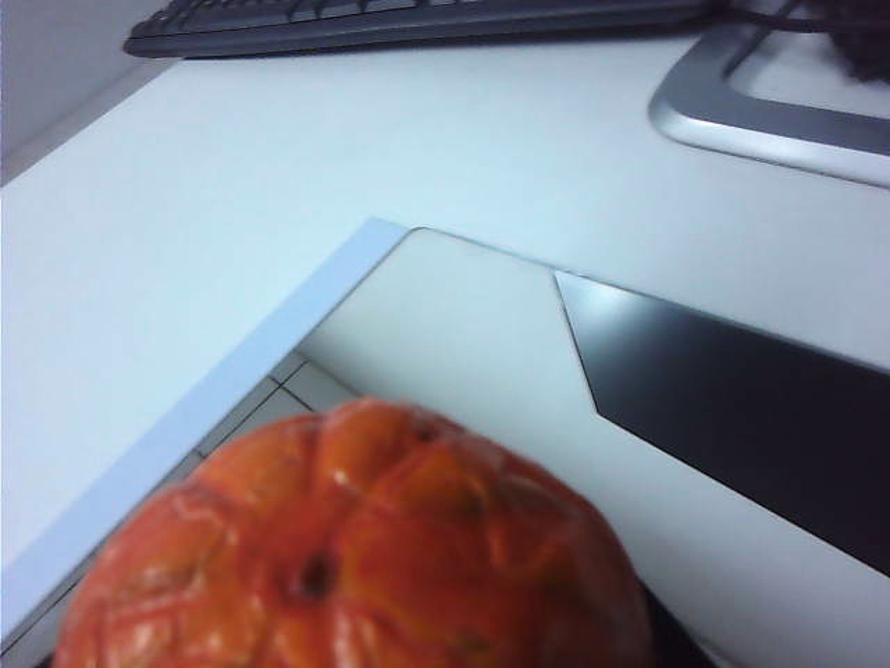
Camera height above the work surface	13 cm.
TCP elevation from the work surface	5 cm.
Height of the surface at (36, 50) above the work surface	3 cm.
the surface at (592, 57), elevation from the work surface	0 cm.
